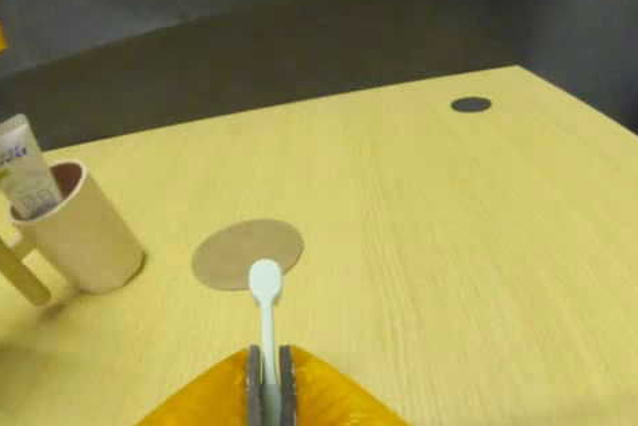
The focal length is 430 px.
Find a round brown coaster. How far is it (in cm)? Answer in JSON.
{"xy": [248, 242], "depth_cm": 35.7}
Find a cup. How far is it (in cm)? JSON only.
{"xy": [85, 238], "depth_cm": 30.8}
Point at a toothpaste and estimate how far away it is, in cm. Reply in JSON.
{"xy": [0, 150], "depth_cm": 25.4}
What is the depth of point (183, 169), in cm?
54.5
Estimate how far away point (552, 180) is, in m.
0.323
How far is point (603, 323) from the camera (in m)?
0.178
